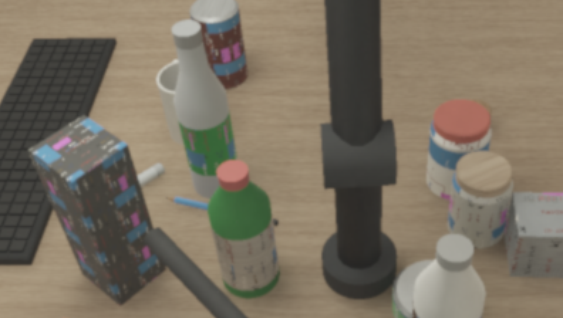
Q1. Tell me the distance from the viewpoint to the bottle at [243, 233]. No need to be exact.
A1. around 760mm

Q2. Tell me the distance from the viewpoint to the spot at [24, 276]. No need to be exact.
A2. around 886mm

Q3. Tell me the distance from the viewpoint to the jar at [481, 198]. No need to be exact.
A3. around 801mm

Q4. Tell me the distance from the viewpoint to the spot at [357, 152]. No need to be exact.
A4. around 693mm

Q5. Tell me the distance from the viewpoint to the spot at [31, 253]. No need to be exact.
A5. around 895mm

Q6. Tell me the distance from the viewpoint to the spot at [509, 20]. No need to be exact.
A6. around 1172mm

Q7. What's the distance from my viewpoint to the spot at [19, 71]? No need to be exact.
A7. around 1148mm

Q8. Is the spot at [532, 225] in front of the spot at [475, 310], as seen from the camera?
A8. no

